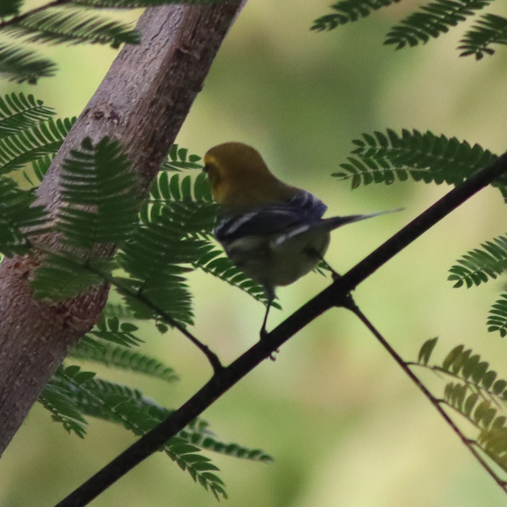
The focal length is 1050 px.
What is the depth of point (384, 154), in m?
0.35
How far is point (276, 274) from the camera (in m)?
0.46
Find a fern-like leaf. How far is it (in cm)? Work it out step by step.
Location: (132, 418)
Edge pixels: (58, 369), (224, 491)
Apparent span = √((224 − 58)² + (491 − 369)²) = 206 px
Actual span ≈ 7.5 cm
Distance = focal length × actual span / apparent span = 1050 × 7.5 / 206 = 38.2 cm
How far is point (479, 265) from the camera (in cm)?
36.5
